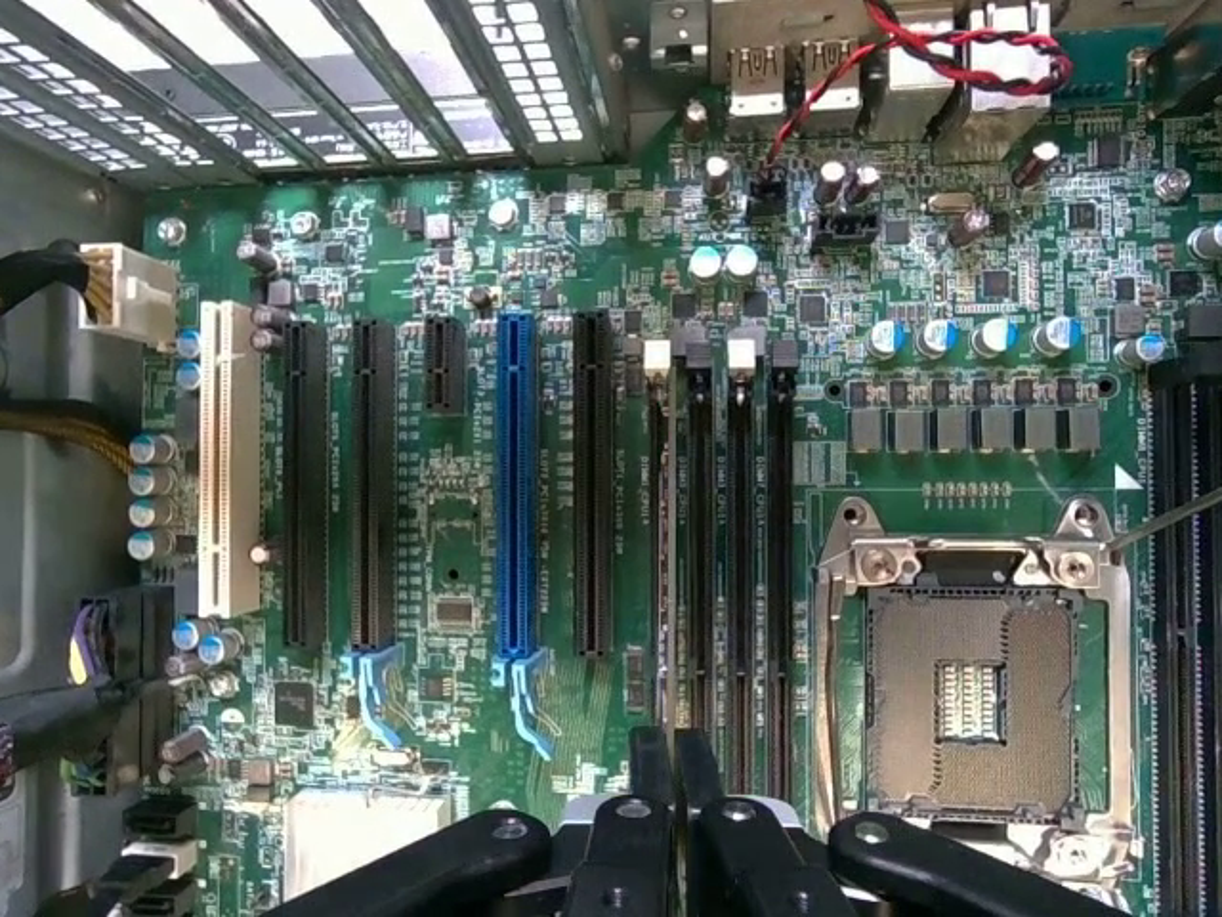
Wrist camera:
Q: In cm, what is the displacement from the camera's optical center to the empty CPU socket? Use the axes x right, y up, z backward.
A: (9.1, -5.9, -19.0)
Q: Taking the camera as the origin, where is the thin dark strip? Express it as x, y, z in cm along x right, y up, z backward.
A: (1.4, -2.3, -19.7)
